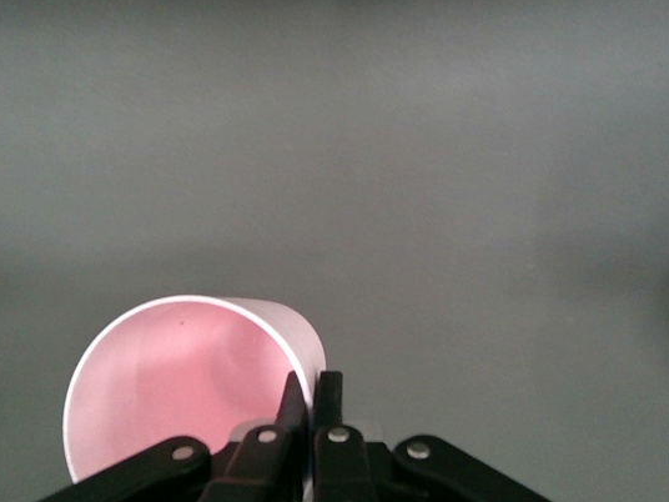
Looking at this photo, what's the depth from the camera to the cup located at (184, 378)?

20.1 cm

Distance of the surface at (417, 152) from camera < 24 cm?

no

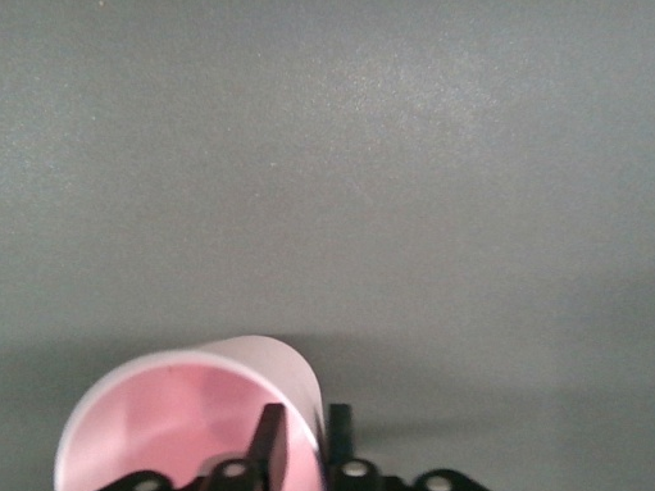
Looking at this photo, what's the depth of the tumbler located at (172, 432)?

18.4 cm

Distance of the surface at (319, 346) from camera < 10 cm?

no

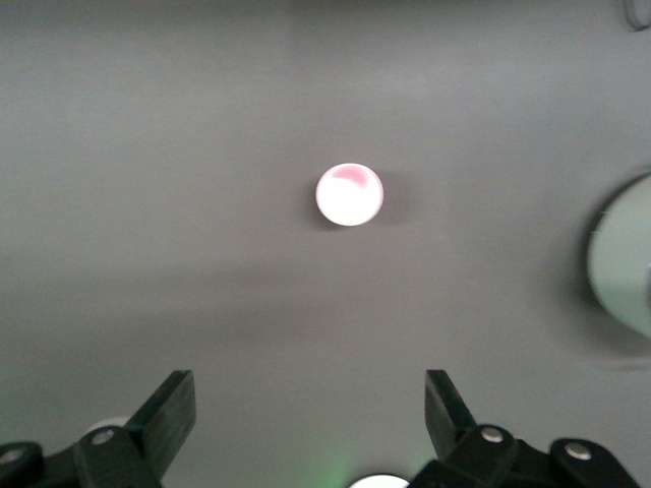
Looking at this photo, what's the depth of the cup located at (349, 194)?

54.7 cm

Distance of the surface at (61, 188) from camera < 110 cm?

yes

